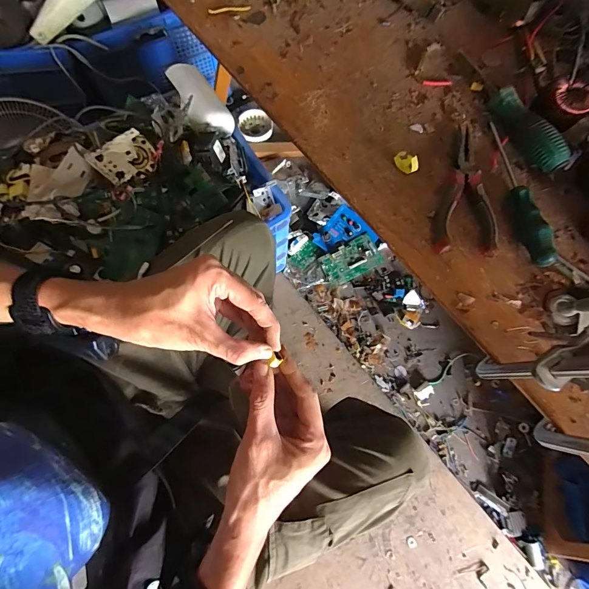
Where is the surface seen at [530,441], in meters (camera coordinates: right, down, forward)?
(0.689, 0.430, 1.006)

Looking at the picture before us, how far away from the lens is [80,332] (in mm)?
318

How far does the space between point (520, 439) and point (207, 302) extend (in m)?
1.13

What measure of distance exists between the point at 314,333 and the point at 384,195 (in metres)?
0.70

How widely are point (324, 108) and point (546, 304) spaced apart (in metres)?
0.33

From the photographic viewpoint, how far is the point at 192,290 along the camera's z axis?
0.27 metres

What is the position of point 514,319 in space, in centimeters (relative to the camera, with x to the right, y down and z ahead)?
(22.1, 2.5, 34.6)

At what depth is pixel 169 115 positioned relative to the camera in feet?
2.57

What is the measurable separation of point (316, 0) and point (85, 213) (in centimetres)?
47.6

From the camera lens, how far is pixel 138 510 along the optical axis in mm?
380

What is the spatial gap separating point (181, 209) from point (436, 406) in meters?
0.89

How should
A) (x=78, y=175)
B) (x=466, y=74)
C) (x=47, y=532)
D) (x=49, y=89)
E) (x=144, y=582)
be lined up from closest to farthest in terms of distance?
(x=47, y=532) < (x=144, y=582) < (x=466, y=74) < (x=78, y=175) < (x=49, y=89)

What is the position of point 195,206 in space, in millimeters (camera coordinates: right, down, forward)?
(-197, -174, 684)

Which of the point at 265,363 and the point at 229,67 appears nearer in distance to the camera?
the point at 265,363

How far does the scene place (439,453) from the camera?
99.0cm

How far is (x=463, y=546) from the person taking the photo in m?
0.92

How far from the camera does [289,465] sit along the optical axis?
274mm

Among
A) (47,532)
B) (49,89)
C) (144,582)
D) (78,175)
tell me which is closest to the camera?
(47,532)

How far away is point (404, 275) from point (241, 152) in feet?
2.08

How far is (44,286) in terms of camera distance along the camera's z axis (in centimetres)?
27.4

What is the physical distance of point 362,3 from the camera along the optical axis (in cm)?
45.6

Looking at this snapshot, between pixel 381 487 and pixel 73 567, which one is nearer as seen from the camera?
pixel 73 567

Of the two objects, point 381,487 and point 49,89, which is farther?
point 49,89
